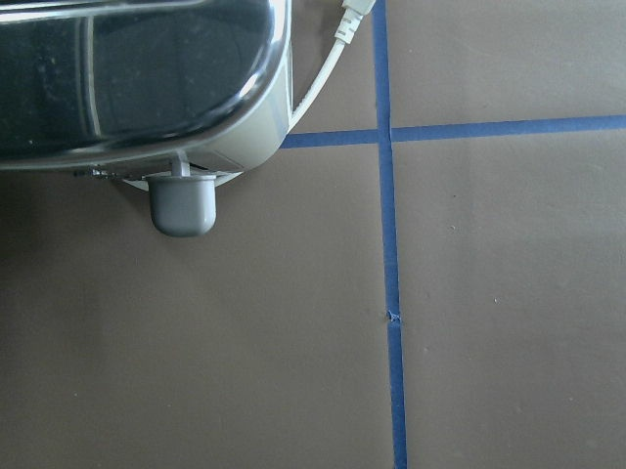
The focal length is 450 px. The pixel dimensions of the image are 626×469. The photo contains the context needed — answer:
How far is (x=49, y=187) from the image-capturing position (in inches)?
12.68

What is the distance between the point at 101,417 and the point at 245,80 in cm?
29.9

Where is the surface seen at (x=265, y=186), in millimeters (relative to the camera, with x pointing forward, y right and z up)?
(327, -34, 37)

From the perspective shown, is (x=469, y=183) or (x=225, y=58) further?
(x=469, y=183)

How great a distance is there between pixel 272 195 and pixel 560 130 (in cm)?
21.5

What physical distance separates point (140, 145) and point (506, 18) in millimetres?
290

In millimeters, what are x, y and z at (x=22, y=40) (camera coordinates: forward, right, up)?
(136, -88, 59)

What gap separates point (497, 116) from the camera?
328mm

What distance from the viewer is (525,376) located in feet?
1.13

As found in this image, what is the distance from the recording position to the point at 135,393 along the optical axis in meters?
0.34

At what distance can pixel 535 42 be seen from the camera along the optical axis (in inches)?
12.79

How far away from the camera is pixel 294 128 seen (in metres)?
0.32

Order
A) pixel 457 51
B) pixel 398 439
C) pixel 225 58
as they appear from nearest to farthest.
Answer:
pixel 225 58 < pixel 457 51 < pixel 398 439

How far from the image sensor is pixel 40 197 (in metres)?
0.32

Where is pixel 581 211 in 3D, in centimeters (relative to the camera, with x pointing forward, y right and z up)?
(33.6, 19.8, 1.9)

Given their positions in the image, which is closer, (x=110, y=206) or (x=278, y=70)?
(x=278, y=70)

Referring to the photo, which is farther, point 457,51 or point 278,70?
point 457,51

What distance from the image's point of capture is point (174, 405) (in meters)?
0.34

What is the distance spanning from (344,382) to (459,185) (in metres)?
0.17

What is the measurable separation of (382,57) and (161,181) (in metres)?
0.20

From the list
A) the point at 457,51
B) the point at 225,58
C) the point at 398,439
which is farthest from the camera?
the point at 398,439

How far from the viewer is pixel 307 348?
1.109 ft

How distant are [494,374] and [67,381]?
1.043ft
